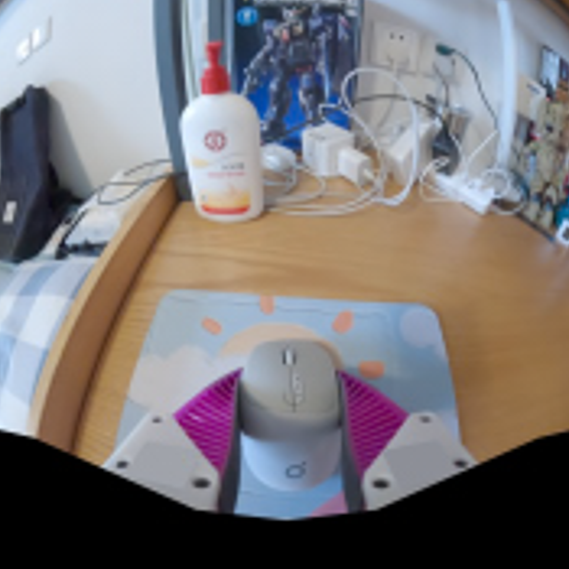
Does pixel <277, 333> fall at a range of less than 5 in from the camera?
No
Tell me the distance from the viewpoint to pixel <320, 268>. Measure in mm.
Maybe 282 mm.
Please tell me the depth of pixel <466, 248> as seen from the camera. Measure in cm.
Close to 30.2 cm.
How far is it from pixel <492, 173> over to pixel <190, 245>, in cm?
Around 53.2 cm, point to point.
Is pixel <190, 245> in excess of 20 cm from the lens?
Yes
